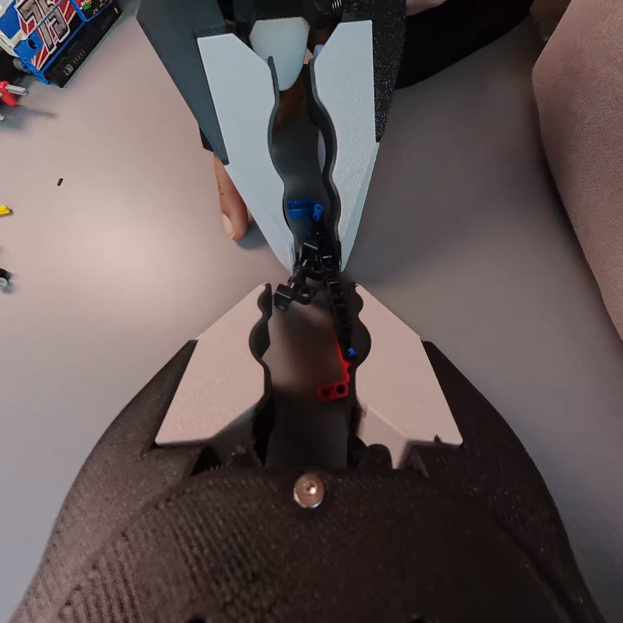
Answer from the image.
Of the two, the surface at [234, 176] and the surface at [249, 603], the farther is the surface at [234, 176].
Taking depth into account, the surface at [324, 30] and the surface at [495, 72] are 170 mm apart.
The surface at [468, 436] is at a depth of 64 mm.
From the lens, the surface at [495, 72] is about 199 mm away.
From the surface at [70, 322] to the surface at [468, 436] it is 207 mm.
